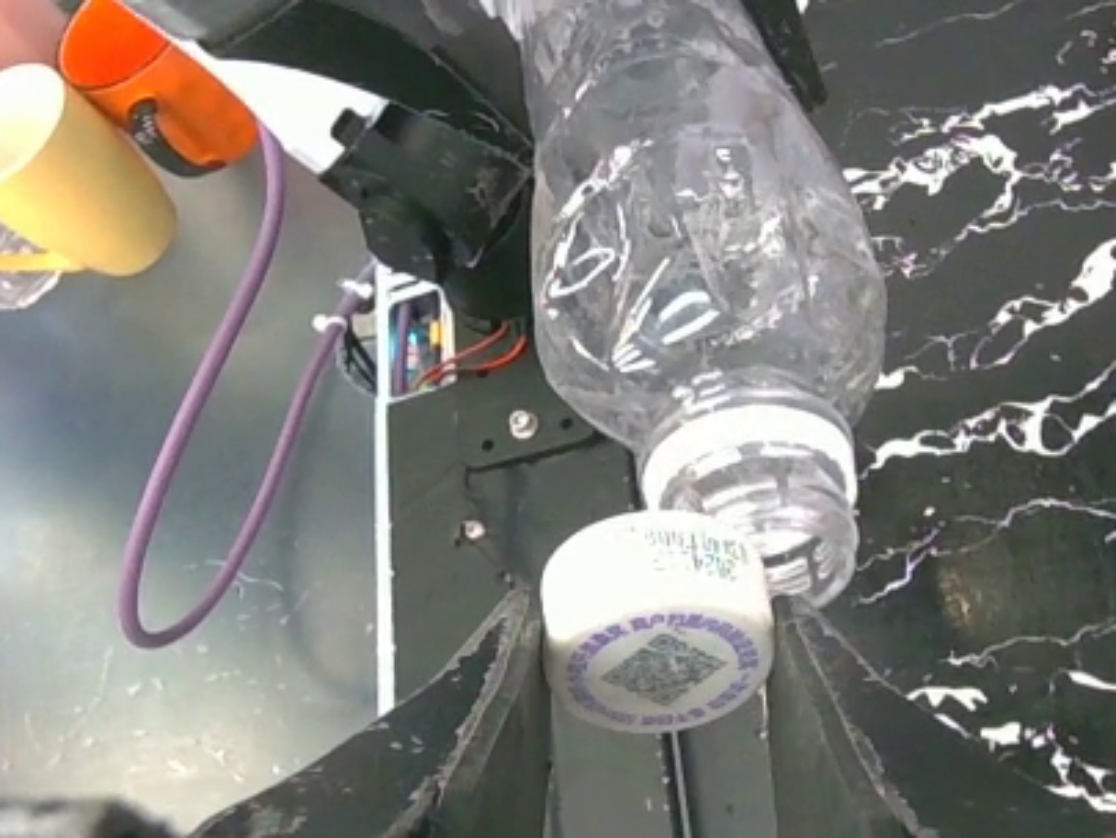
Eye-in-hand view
open gripper how much for the white cap? Answer: 1.1in
